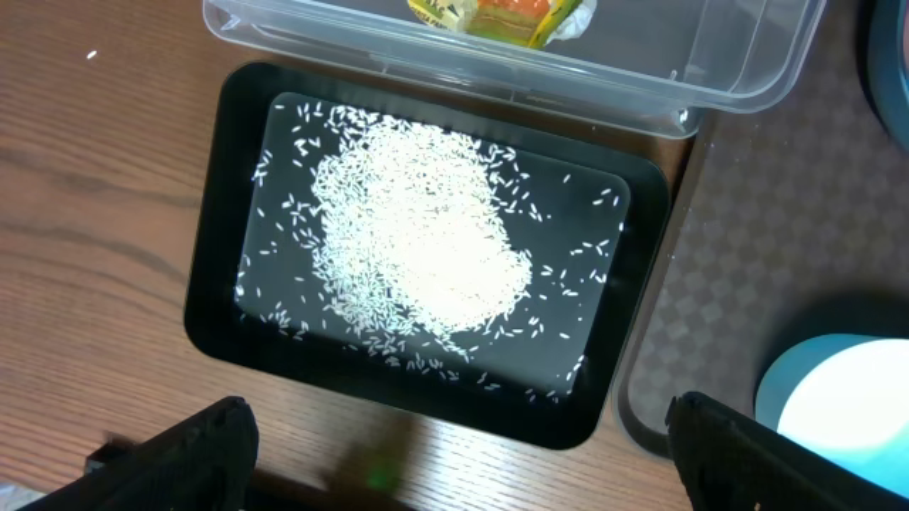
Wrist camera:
Please report the distance between the fingertips and the black tray seen at (554, 423). A rough figure will do.
About 24 centimetres

